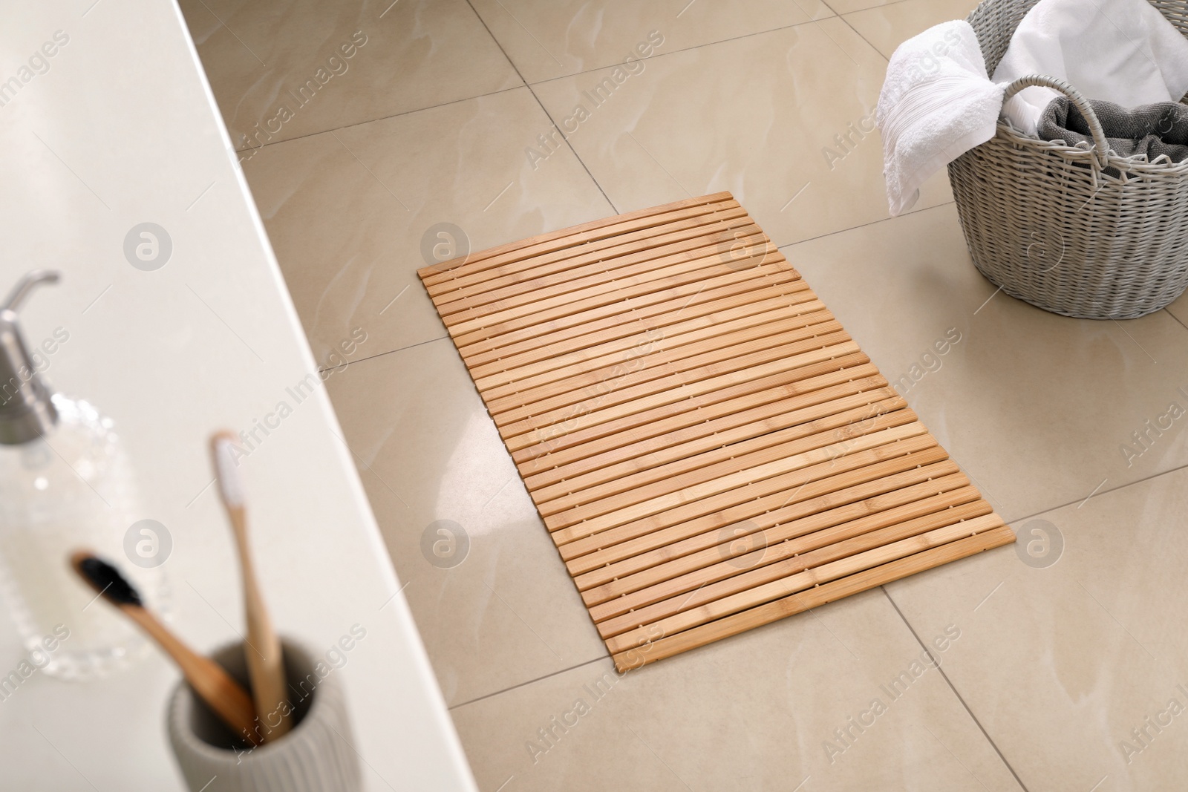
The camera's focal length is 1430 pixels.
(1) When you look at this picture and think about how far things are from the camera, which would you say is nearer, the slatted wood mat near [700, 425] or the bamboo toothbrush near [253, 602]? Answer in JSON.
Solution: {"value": "bamboo toothbrush"}
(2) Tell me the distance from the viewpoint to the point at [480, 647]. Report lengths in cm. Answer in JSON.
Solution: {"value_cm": 130.0}
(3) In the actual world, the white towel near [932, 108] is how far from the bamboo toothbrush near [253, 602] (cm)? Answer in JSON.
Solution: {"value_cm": 96.0}
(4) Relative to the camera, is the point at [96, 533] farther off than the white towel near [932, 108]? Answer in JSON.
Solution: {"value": false}
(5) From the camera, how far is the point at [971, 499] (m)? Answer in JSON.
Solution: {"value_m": 1.404}
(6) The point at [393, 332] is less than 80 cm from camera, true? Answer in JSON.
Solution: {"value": false}
